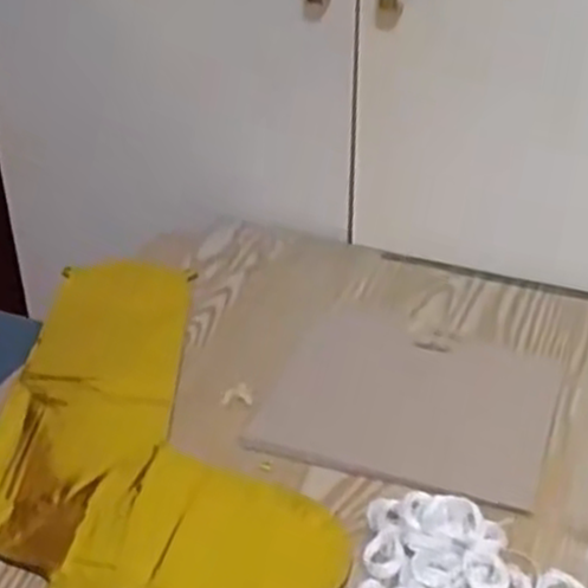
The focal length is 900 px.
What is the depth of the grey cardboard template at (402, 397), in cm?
64.5
